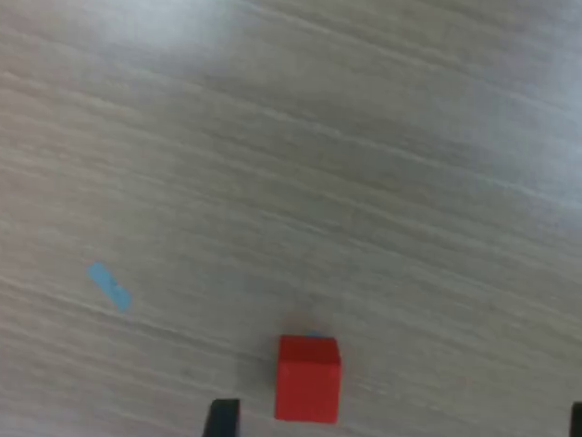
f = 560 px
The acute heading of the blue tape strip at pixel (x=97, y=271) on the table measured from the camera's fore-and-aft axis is 36 deg.
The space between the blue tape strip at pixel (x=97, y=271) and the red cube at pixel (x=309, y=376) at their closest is 6.6 cm.
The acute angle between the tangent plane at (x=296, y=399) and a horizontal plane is 1 deg.
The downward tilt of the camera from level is 80 deg.
